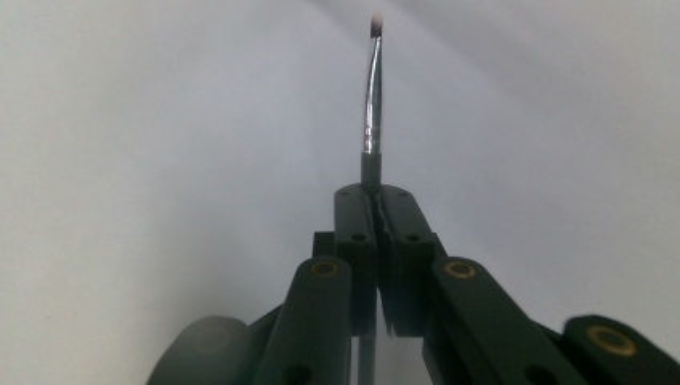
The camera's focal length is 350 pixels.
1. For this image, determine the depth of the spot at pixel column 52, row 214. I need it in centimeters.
16.8
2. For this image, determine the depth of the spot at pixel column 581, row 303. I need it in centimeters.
14.4
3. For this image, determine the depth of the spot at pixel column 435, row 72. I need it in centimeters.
15.3
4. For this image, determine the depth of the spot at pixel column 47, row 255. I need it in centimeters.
16.7
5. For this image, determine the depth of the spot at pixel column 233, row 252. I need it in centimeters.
15.8
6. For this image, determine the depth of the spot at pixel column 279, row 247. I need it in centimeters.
15.6
